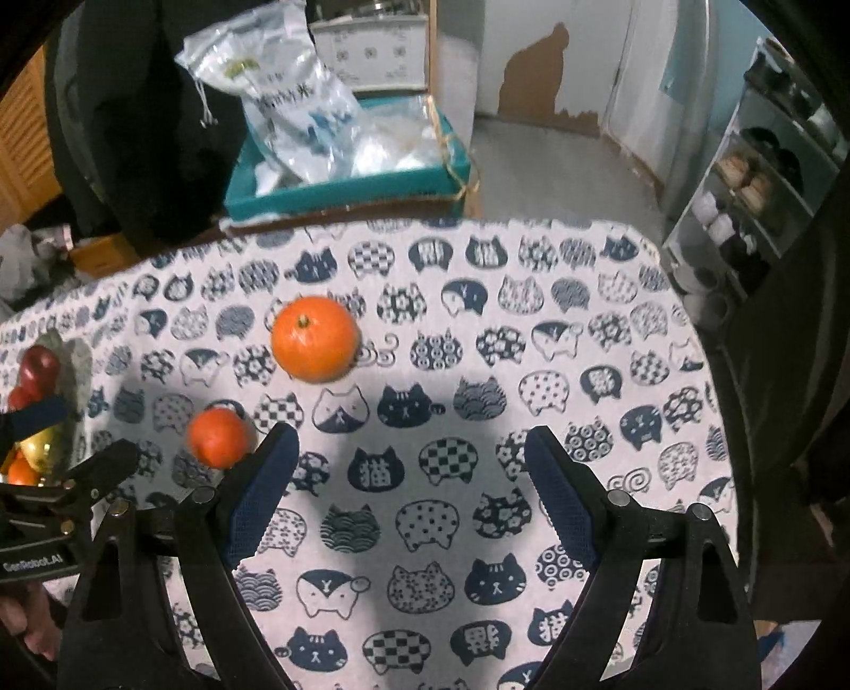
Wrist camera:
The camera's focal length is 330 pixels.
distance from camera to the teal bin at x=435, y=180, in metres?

0.407 metres

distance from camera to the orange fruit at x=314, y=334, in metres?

0.208 metres

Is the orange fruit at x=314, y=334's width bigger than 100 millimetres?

no

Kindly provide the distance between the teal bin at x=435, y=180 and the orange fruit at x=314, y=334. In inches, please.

12.1 inches

